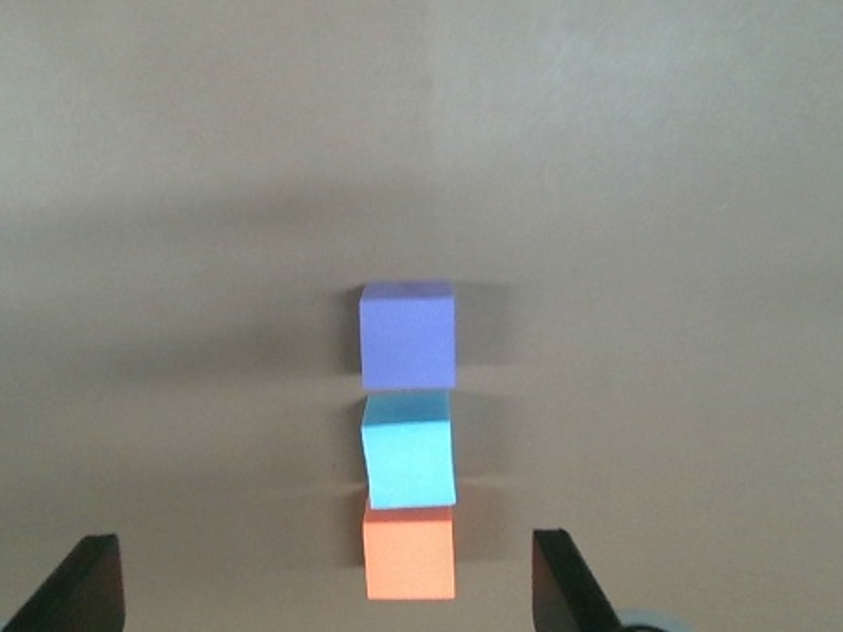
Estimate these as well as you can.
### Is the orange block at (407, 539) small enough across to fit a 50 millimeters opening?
Nope

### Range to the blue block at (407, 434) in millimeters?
The camera depth at the blue block at (407, 434) is 466 millimeters.

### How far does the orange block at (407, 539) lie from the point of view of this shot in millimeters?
The camera depth at the orange block at (407, 539) is 478 millimeters.

